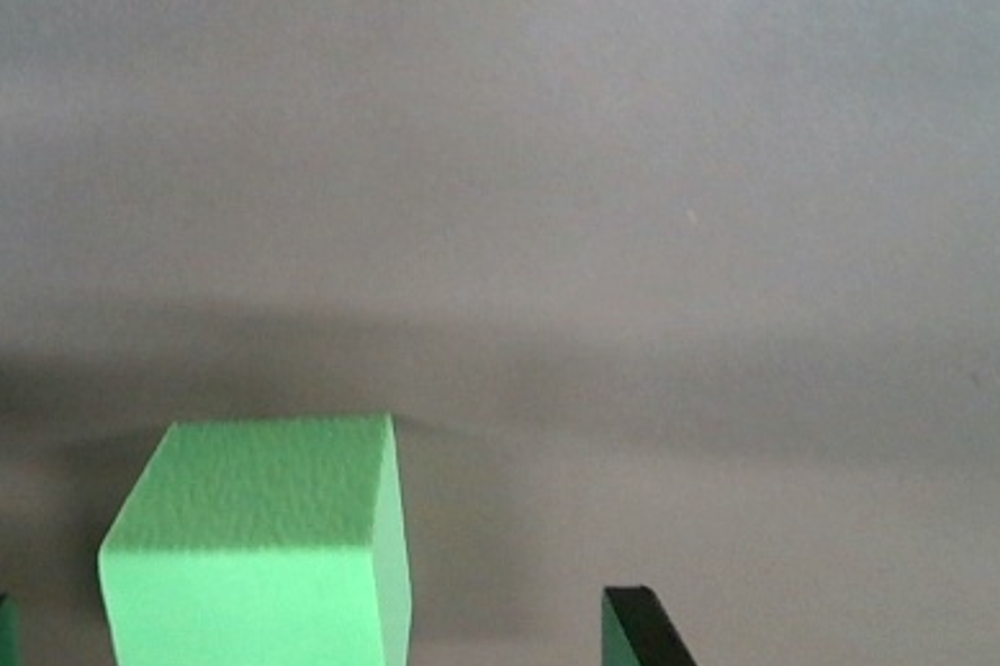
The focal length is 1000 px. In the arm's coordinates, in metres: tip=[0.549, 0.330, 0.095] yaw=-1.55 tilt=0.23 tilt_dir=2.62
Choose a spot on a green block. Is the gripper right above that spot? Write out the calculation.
Green block: at (255, 546)
Where the gripper would land: (378, 356)
Offset right in the image ≈ -0.019 m
Offset up in the image ≈ -0.018 m
Image right, in the arm's axes = (cos(yaw), sin(yaw)) = (cos(-1.55), sin(-1.55)) = (0.021, -1.000)
Image up, in the arm's axes = (-sin(yaw), cos(yaw)) = (1.000, 0.021)
Move = offset right * image right + offset up * image up = -0.019 * (0.021, -1.000) + (-0.018) * (1.000, 0.021) = (-0.018, 0.019) m
Target = tip + move = (0.549, 0.330) + (-0.018, 0.019) = (0.531, 0.349) m
Distance to move = sqrt((-0.018)^2 + 0.019^2) = 0.026 m
Lined up (within 0.02 m)? 0.026 >= 0.02, so no
